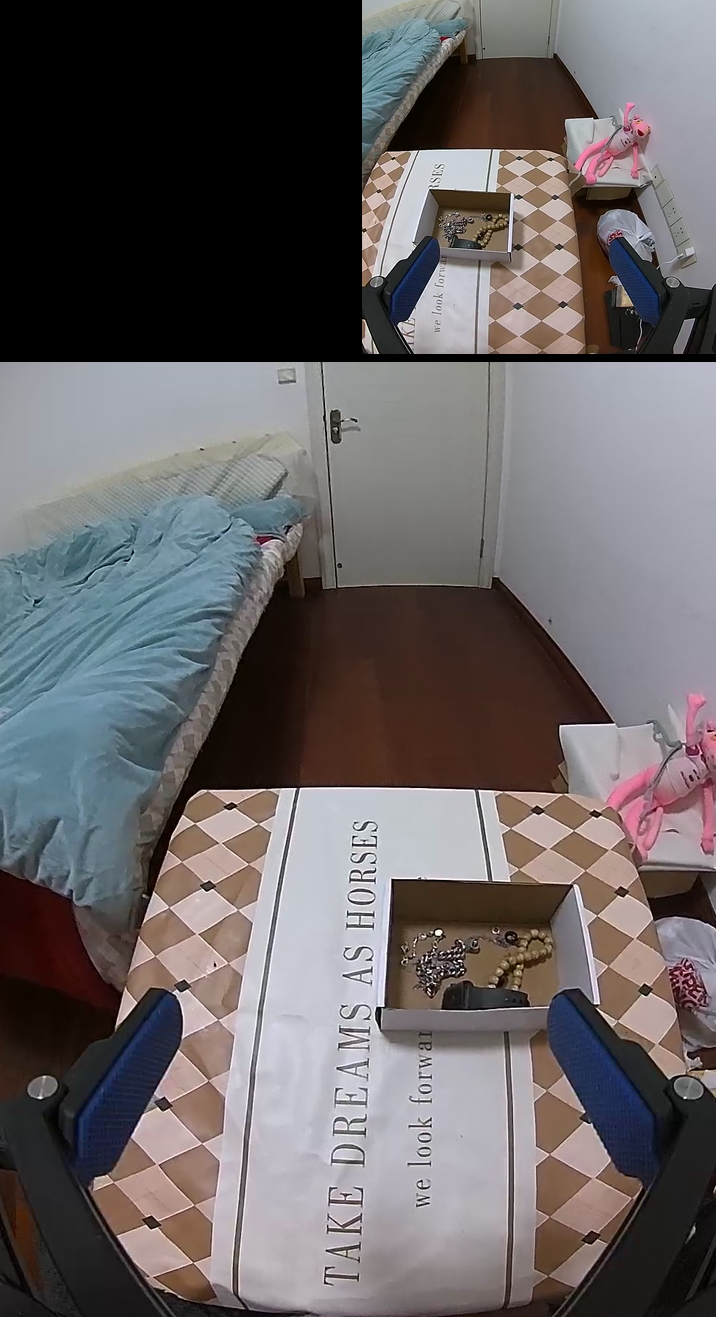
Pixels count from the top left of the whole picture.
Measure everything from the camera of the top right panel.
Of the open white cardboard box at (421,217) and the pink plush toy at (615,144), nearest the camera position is the open white cardboard box.
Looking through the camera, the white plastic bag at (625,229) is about 752 millimetres away.
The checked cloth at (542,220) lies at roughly 440 millimetres from the camera.
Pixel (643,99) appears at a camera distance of 825 millimetres.
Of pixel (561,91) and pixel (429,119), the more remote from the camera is pixel (561,91).
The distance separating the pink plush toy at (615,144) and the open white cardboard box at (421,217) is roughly 840 millimetres.
